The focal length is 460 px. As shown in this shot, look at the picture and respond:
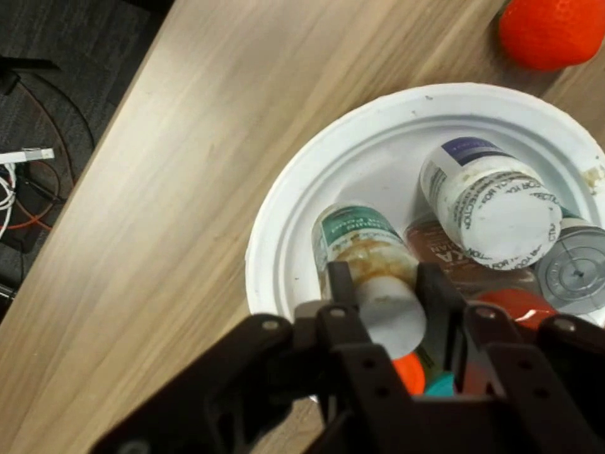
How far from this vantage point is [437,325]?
0.483 feet

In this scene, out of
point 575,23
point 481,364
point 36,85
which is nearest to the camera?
point 481,364

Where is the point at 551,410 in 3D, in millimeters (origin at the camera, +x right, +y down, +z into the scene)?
(45, 33, 83)

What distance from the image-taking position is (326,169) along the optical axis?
0.813ft

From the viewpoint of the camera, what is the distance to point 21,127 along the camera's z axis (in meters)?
1.31

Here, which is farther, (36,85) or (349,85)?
(36,85)

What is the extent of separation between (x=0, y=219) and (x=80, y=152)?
330mm

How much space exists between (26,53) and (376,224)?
138.1 cm

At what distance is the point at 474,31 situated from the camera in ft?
0.80

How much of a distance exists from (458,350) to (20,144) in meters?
1.49

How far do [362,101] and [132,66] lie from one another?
46.23 inches

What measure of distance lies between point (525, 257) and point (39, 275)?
0.27 m

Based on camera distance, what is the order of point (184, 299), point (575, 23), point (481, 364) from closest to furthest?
point (481, 364) → point (575, 23) → point (184, 299)

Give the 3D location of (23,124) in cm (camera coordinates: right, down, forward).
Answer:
(-78.7, -28.9, 130.5)

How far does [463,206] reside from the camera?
191 mm

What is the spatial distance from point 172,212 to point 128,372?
0.12 metres

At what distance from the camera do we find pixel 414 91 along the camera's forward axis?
0.758ft

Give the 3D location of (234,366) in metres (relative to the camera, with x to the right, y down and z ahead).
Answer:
(-0.015, 0.031, 0.102)

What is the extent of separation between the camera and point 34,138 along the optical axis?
1.32 meters

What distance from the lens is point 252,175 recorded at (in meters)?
0.27

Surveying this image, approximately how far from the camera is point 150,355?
1.000ft

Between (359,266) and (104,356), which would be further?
(104,356)

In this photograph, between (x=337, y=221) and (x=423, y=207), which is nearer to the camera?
(x=337, y=221)
